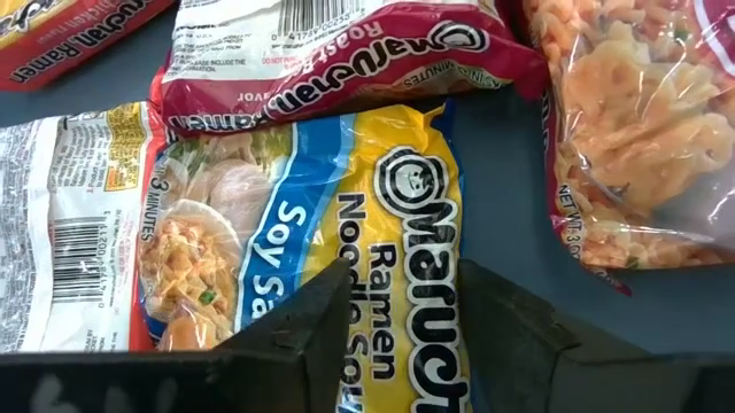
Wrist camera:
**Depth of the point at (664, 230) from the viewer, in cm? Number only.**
8.6

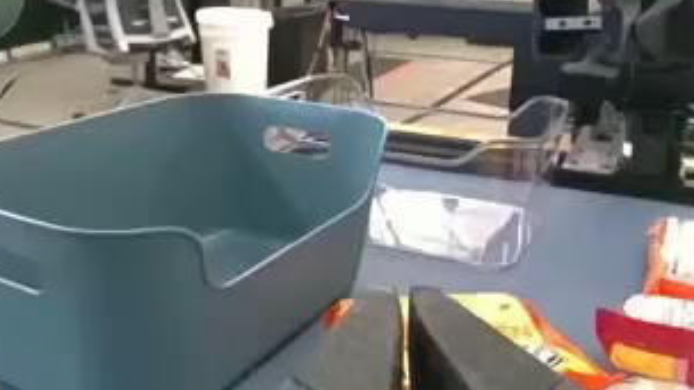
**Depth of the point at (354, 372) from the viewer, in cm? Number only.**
7.6

